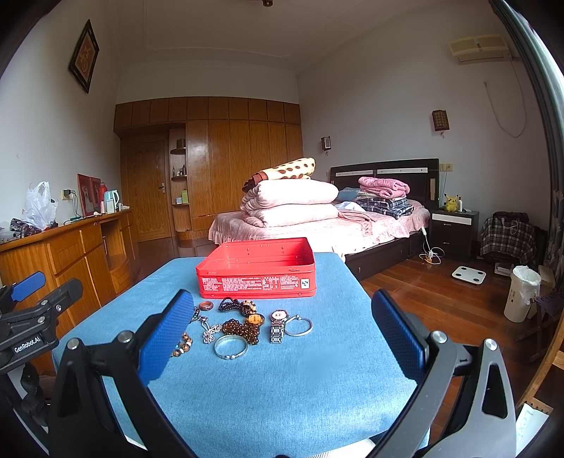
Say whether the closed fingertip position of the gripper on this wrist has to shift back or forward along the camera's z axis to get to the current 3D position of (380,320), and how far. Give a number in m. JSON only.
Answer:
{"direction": "back", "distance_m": 0.038}

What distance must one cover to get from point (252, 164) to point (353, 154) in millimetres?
1773

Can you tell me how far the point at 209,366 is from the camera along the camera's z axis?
23.3 centimetres

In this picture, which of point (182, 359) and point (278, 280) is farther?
point (278, 280)

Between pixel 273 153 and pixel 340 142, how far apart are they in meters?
1.30

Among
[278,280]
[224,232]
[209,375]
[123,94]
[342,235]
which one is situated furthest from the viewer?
[123,94]

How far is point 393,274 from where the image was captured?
1.61m

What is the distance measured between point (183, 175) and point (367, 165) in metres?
2.96

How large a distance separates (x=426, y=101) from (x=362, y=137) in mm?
1185

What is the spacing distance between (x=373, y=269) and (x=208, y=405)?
1.65m

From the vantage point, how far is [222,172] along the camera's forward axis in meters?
3.55

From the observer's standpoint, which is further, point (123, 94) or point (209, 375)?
point (123, 94)

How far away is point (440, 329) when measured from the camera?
32.94 inches

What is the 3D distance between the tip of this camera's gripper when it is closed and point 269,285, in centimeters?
29.5

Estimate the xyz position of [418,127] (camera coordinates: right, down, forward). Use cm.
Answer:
(165.0, -126.4, 203.9)

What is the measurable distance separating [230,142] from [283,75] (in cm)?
200.4

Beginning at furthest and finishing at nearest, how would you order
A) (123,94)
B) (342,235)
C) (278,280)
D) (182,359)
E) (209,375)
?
(123,94) → (342,235) → (278,280) → (182,359) → (209,375)

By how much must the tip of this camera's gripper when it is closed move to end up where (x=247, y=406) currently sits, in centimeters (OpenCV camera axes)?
(-3.9, 15.1, 4.5)

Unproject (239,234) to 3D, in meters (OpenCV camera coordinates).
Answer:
(-0.340, 0.023, 1.678)

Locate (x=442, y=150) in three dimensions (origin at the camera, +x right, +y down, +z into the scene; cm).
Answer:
(181.4, -91.6, 184.6)

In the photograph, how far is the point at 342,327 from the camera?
12.09 inches

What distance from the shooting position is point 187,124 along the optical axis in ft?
10.23

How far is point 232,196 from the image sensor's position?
3.69 meters

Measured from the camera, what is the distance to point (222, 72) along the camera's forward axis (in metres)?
3.18

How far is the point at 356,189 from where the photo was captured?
285.9 centimetres

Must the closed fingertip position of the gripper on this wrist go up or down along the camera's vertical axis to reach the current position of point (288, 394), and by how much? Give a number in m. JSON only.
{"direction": "down", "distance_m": 0.143}

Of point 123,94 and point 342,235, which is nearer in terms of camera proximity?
point 342,235
